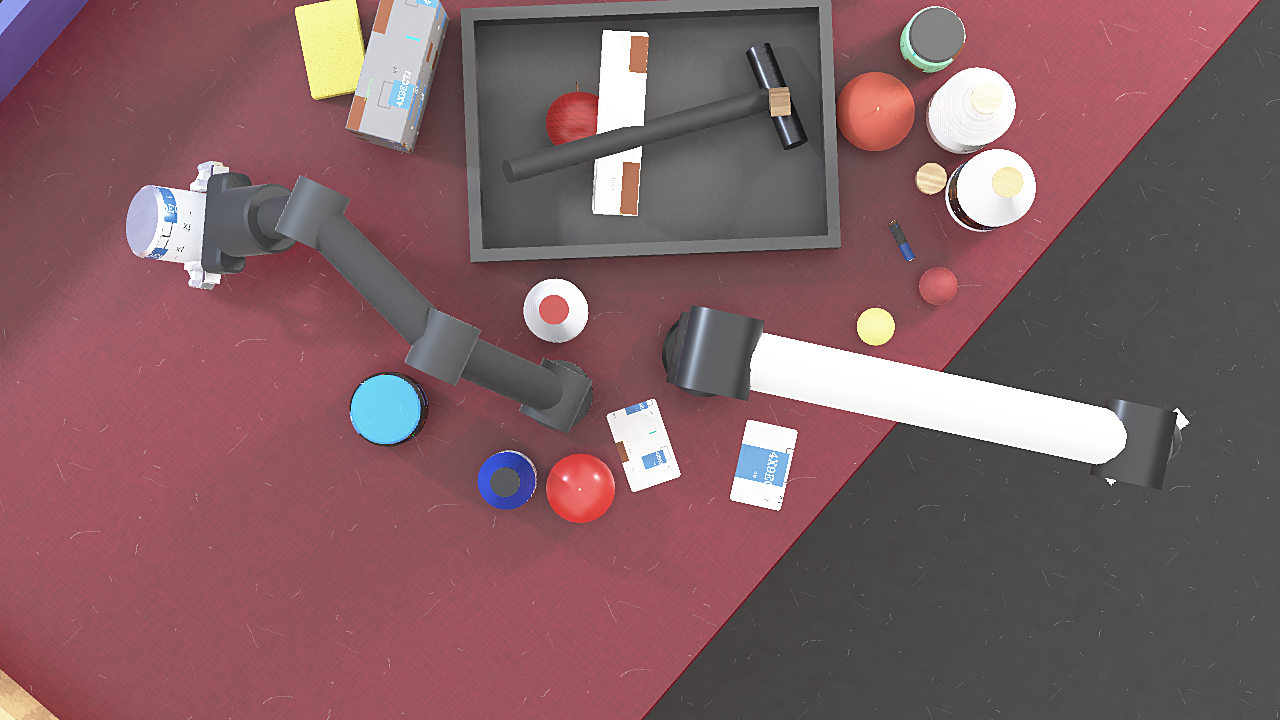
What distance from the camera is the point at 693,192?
13.566ft

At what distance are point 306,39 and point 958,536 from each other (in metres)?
1.183

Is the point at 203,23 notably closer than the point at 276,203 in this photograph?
No

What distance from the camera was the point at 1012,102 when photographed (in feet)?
12.939

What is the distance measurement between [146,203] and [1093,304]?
4.413 ft

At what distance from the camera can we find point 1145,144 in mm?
4851

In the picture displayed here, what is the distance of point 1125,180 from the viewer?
190.99 inches

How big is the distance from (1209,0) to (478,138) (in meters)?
0.778

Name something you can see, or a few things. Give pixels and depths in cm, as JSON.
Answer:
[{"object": "battery", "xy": [901, 240], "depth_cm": 412.7}, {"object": "card", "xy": [643, 445], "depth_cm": 413.7}]

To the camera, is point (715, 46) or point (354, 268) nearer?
point (354, 268)

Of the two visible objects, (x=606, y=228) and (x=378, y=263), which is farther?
(x=606, y=228)

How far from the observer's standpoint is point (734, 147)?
13.566ft

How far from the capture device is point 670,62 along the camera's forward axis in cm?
413.5

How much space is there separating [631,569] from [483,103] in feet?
1.674

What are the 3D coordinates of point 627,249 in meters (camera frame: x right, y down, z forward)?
(-0.013, -0.113, 4.063)

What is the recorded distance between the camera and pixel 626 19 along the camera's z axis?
13.529 feet

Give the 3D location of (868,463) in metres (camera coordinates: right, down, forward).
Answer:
(0.280, 0.127, 4.851)

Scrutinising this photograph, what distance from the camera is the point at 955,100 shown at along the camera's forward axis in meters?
3.921
